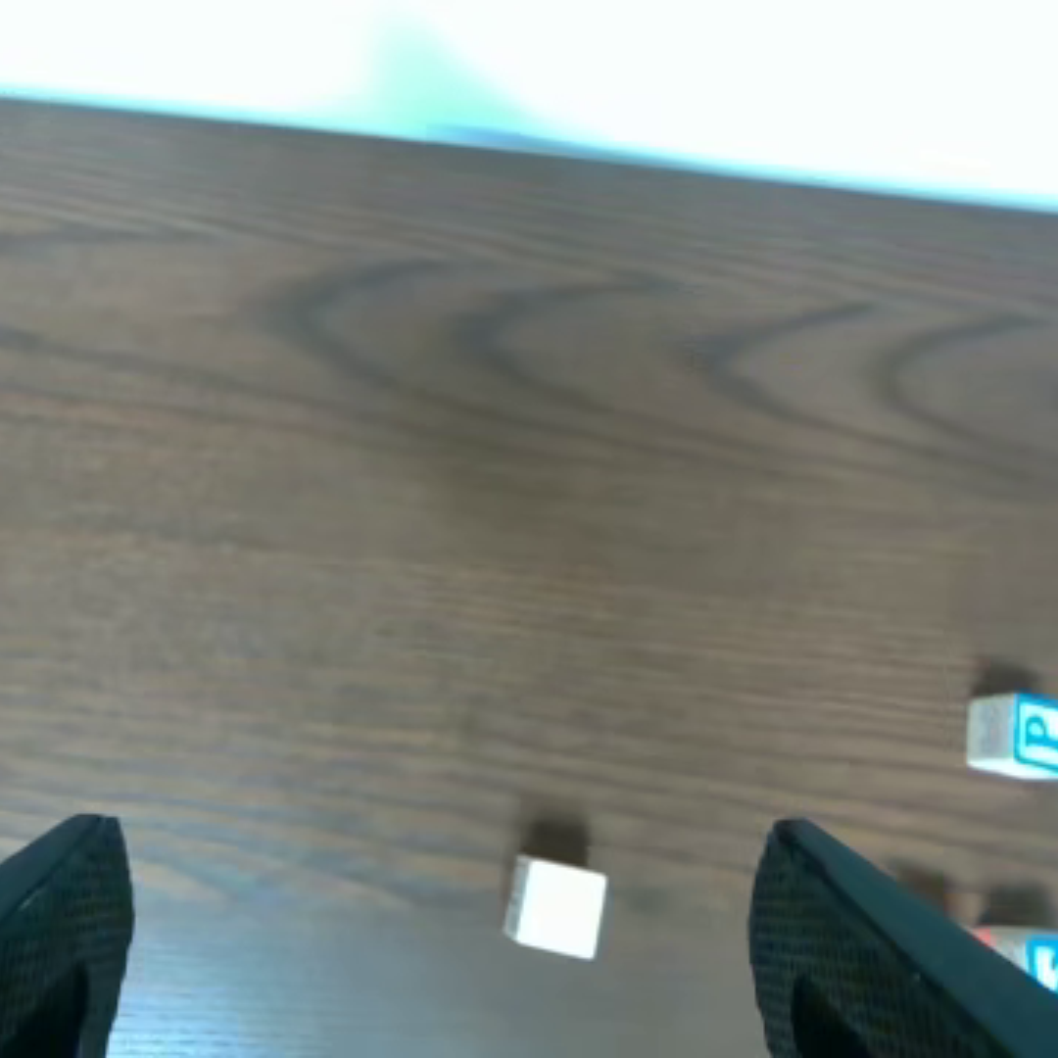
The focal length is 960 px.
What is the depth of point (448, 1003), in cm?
37.3
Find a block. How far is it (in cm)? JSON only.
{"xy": [1024, 724], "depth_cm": 39.6}
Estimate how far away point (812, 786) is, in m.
0.41
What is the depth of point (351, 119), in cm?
46.7
